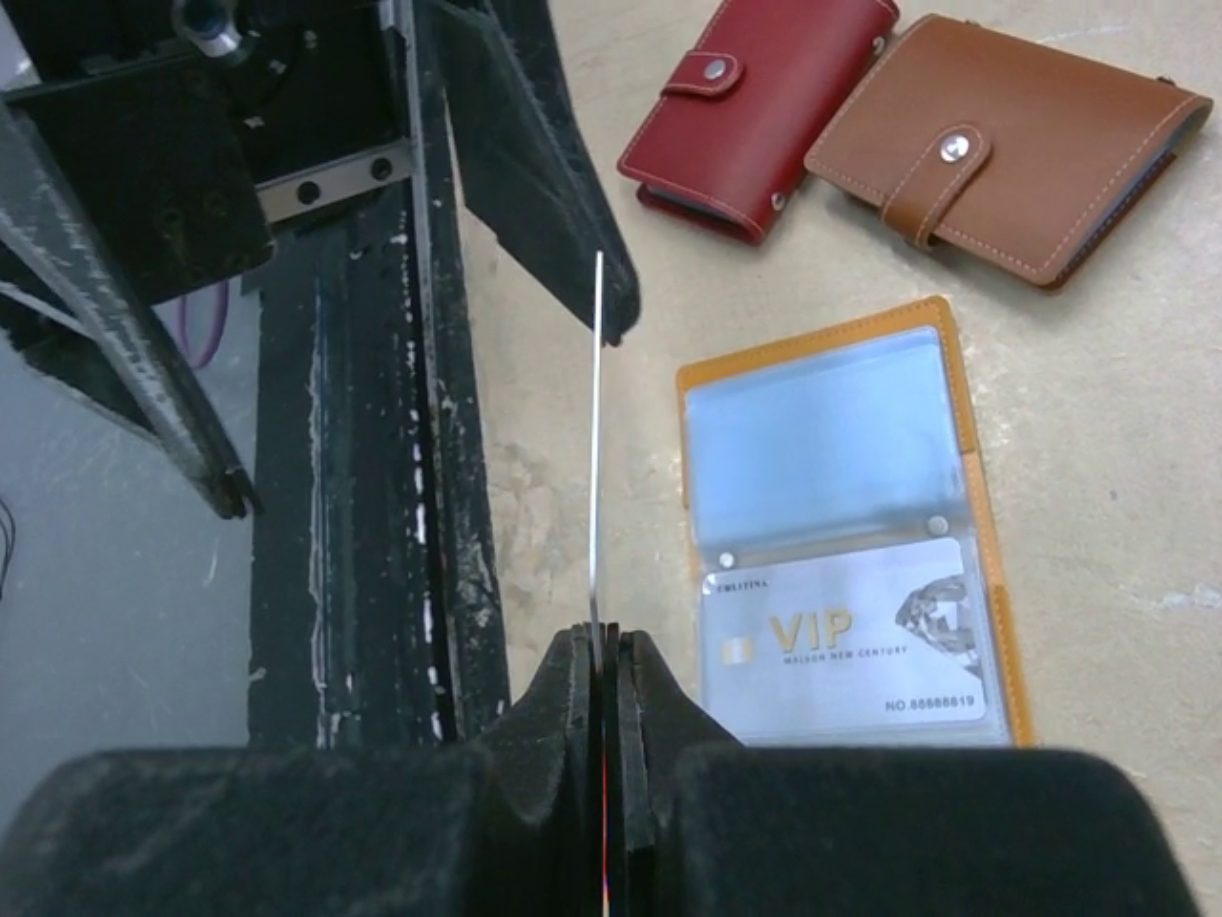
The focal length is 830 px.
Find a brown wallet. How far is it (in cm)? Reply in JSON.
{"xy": [1005, 142], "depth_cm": 27.2}
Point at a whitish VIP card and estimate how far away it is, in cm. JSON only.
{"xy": [842, 640], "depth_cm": 25.9}
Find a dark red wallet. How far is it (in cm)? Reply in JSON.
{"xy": [757, 86], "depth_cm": 33.2}
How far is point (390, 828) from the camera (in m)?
0.04
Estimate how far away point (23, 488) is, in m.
0.57
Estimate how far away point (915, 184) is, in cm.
28.3
